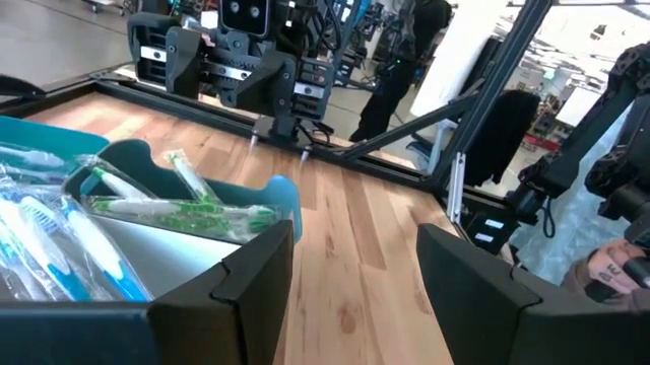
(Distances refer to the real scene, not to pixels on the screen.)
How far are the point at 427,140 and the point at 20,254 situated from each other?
7.507ft

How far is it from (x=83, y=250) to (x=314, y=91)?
232 millimetres

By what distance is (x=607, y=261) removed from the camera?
19.09 inches

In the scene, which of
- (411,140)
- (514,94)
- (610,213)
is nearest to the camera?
(610,213)

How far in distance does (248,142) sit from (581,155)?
731 millimetres

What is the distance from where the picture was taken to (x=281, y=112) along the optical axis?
31.8 cm

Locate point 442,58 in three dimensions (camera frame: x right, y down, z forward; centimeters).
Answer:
(169.9, -187.4, 482.3)

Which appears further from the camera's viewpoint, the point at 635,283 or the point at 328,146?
the point at 328,146

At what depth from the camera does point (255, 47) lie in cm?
31.9

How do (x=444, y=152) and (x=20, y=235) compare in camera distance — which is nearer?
(x=20, y=235)

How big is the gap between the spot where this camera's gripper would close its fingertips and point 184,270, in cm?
20.6

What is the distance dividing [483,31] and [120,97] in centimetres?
519.6

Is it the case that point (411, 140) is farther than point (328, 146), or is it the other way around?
point (411, 140)

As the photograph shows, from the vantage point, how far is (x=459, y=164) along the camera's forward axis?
0.69 meters

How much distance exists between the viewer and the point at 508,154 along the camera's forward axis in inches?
78.51

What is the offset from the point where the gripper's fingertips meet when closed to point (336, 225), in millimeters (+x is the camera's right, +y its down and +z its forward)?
(4, 42, 390)

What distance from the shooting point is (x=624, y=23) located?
3788mm

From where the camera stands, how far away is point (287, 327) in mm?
313

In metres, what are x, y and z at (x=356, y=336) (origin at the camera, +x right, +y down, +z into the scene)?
(0.030, 0.154, 0.333)

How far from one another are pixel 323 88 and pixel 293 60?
0.04 m

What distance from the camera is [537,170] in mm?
750

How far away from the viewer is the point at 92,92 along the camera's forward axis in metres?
0.60

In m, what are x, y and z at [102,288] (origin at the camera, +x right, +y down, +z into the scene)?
(-0.158, 0.073, 0.229)

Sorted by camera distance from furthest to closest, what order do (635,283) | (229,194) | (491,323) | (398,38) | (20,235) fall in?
1. (398,38)
2. (635,283)
3. (229,194)
4. (20,235)
5. (491,323)

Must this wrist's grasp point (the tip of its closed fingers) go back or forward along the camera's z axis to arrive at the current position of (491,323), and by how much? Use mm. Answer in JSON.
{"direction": "back", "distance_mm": 42}

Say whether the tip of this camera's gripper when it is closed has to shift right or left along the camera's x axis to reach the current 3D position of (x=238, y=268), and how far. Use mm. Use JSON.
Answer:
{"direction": "left", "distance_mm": 30}

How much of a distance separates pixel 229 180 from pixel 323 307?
0.25 m
